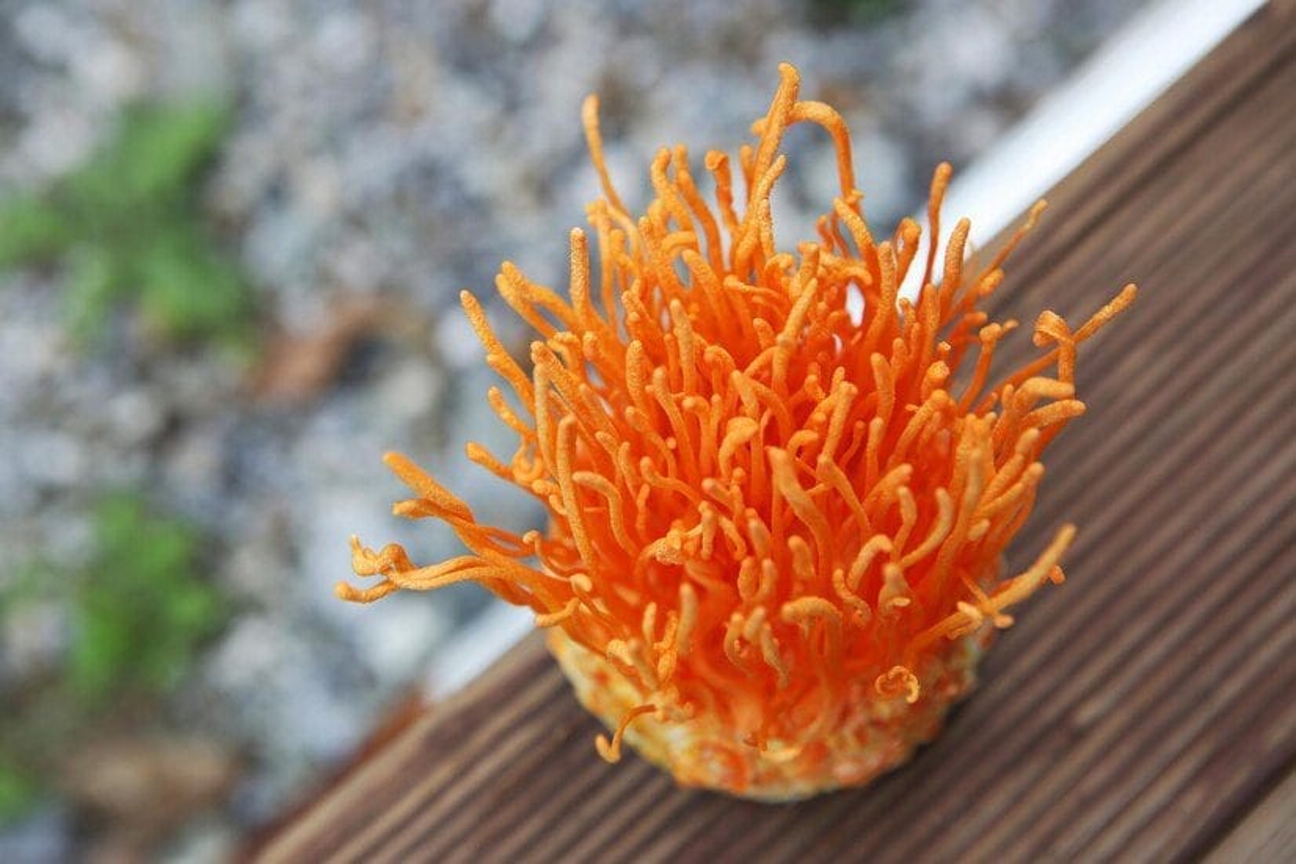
How wide should I open the fingers to get around the cordyceps mushroom (cm)? 8
how far away is the cordyceps mushroom from the camera in this shot
Give it in cm. 26
depth of the pale yellow mushroom base
Give it in cm. 27
